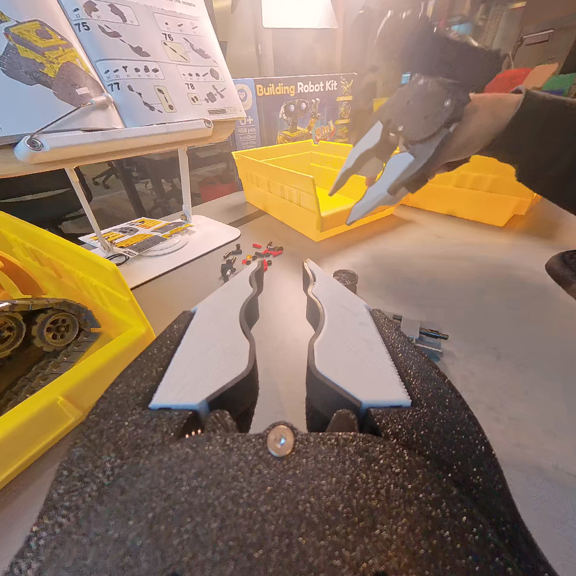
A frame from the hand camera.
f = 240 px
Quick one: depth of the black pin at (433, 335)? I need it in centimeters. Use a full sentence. The black pin at (433, 335) appears at a camera distance of 21.8 cm.
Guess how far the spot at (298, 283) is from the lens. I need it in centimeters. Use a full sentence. The range from the camera to the spot at (298, 283) is 30.6 cm.
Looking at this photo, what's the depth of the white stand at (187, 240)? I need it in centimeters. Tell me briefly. The depth of the white stand at (187, 240) is 40.7 cm.
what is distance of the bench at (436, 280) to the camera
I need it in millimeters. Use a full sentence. The camera sees the bench at (436, 280) at a depth of 298 mm.
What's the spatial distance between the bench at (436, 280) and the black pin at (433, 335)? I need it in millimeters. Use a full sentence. The actual distance between the bench at (436, 280) and the black pin at (433, 335) is close to 108 mm.
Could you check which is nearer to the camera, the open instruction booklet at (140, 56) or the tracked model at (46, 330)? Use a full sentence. When the open instruction booklet at (140, 56) and the tracked model at (46, 330) are compared by distance to the camera, the closer is the tracked model.
